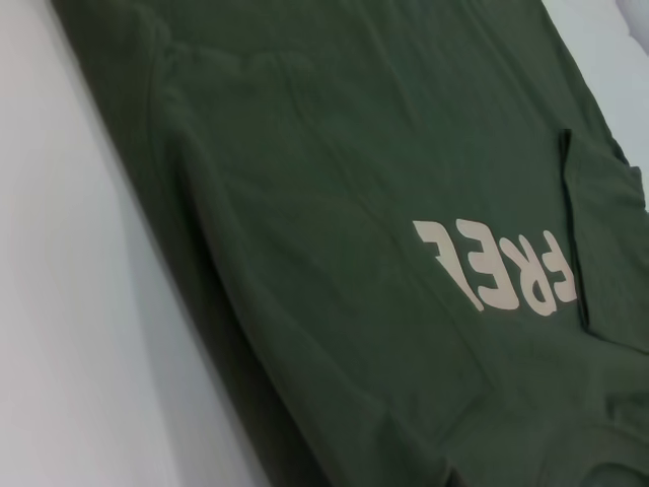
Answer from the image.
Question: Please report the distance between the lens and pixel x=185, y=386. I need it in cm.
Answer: Roughly 19.4 centimeters.

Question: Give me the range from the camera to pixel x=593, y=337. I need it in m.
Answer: Roughly 0.374 meters.

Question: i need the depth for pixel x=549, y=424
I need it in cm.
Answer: 30.4 centimeters, roughly.

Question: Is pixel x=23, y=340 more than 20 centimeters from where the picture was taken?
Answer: nope

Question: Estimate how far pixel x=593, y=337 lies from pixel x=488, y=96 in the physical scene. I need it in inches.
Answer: I'd say 6.9 inches.

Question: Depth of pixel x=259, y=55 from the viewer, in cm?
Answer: About 28.8 centimeters from the camera.

